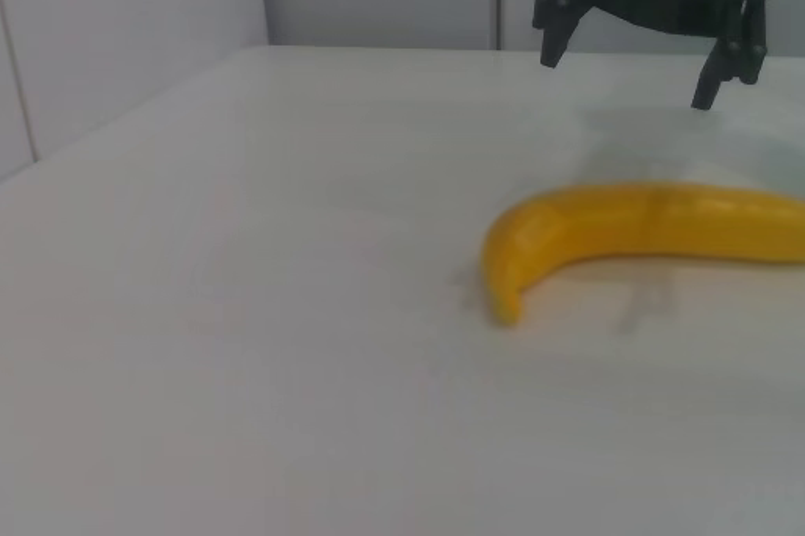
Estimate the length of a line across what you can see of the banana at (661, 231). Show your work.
Physical size ≈ 16.6 cm
Endpoints: (482, 268), (804, 202)
Size in pixels = √((804 - 482)² + (268 - 202)²) = 329 px
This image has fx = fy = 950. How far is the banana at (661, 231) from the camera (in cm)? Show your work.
Distance = focal length · physical size / size in pixels = 950 · 16.6 / 329 = 47.9 cm
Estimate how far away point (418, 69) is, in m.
0.845
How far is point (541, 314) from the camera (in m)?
0.445
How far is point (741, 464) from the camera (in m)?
0.343
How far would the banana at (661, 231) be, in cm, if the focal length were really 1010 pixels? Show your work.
Distance = focal length · physical size / size in pixels = 1010 · 16.6 / 329 = 51.0 cm
